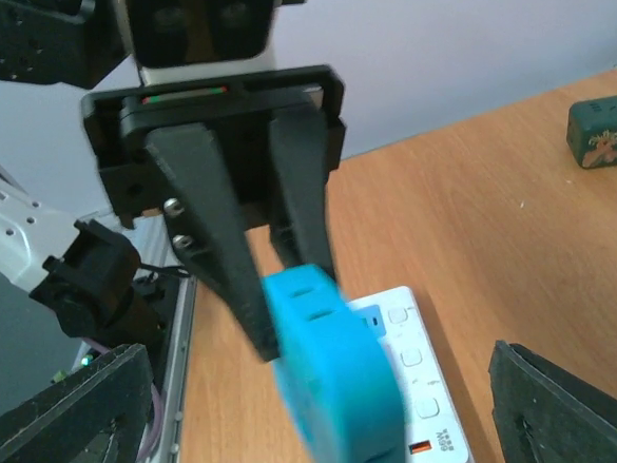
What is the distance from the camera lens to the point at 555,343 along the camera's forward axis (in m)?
0.33

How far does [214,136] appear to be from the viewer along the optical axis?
0.14 m

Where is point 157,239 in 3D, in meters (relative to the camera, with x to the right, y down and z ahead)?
(-0.221, 0.012, 0.613)

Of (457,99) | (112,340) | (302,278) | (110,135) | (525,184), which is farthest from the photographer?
(457,99)

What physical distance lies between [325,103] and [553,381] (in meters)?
0.14

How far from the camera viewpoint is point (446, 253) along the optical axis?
434 millimetres

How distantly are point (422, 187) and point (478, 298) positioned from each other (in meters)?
0.18

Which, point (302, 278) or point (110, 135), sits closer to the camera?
point (302, 278)

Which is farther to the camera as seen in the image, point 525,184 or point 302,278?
point 525,184

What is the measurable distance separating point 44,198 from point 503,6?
774mm

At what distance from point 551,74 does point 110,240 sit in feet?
2.19

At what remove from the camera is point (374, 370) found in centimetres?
8.8

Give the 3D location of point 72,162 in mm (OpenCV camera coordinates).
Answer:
(-377, -110, 662)

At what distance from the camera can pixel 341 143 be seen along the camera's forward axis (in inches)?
7.38

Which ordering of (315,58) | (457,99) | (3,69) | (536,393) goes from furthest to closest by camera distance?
1. (457,99)
2. (315,58)
3. (3,69)
4. (536,393)

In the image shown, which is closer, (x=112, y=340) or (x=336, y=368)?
(x=336, y=368)

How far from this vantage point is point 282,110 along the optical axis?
0.15 meters

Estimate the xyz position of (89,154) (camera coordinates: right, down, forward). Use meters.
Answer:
(-0.347, -0.122, 0.655)

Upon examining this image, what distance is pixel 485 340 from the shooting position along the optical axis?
0.35m

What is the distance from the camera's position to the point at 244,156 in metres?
0.16

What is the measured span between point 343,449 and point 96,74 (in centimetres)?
20.9

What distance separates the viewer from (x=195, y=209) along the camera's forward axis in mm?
129

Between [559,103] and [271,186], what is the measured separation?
551mm
